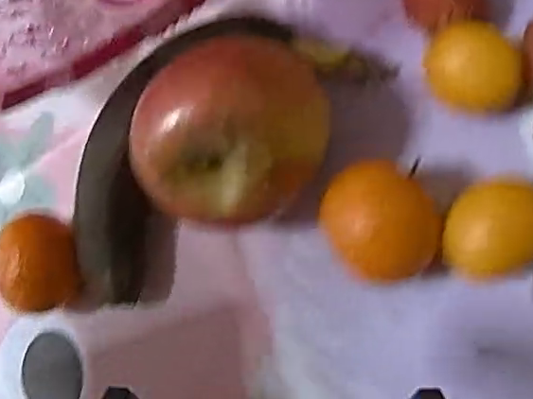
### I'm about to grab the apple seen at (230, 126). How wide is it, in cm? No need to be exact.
The apple seen at (230, 126) measures 7 cm across.

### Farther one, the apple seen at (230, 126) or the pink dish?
Measured from the camera, the farther of the apple seen at (230, 126) and the pink dish is the pink dish.

